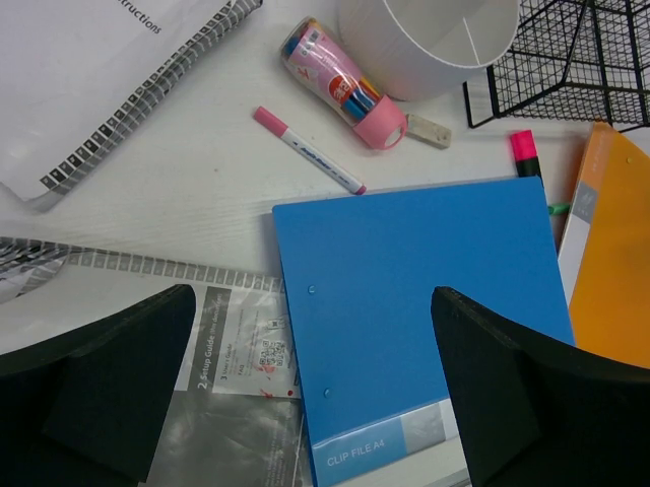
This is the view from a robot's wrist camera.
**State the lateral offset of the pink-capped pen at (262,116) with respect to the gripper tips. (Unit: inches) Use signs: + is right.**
-2.0

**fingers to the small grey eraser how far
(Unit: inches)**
12.1

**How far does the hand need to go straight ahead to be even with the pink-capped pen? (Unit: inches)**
8.9

